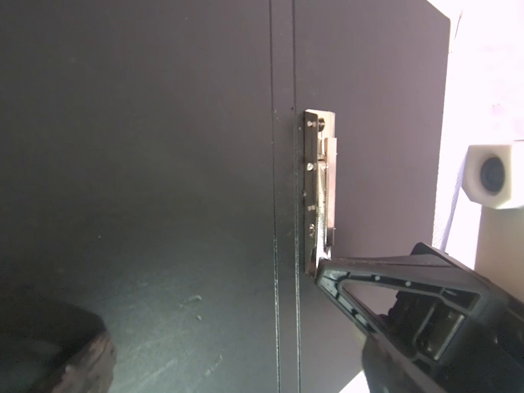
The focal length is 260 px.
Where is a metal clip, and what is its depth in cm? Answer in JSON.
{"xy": [320, 142], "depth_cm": 15.8}
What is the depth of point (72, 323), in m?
0.088
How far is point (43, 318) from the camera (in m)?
0.083
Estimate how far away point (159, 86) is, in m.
0.101
